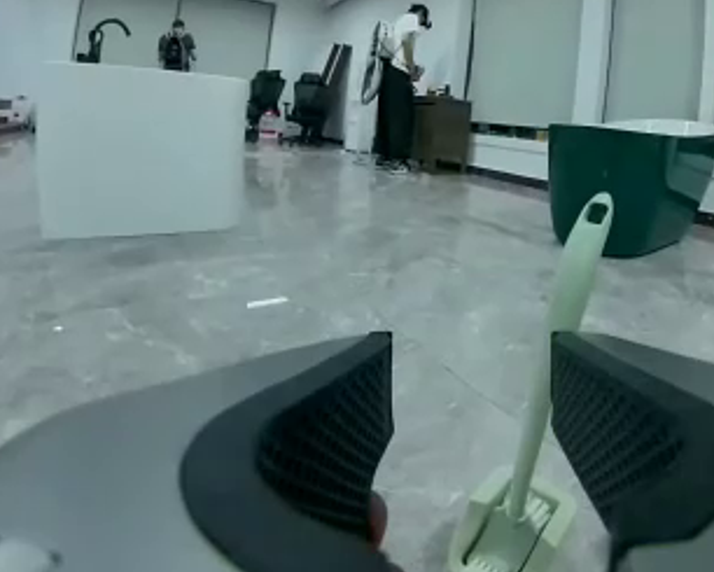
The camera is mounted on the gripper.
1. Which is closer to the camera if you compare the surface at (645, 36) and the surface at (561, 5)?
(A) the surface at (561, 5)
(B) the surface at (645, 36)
B
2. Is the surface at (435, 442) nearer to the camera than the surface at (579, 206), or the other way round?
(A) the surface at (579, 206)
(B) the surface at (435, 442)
B
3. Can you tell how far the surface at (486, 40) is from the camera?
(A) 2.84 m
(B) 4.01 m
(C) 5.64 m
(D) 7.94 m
A
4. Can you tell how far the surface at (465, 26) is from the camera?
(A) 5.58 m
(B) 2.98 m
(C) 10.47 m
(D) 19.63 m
B
